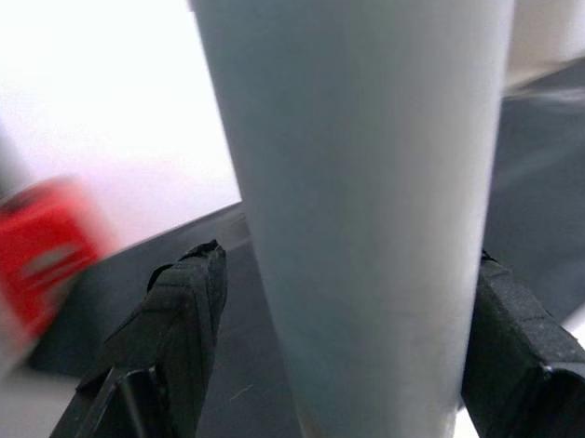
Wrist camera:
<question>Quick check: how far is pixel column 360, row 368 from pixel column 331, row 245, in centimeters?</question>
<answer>around 2.4 cm</answer>
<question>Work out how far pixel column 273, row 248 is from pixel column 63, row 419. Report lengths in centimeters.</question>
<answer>around 4.0 cm</answer>
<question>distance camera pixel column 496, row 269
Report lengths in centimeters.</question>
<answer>around 7.6 cm</answer>
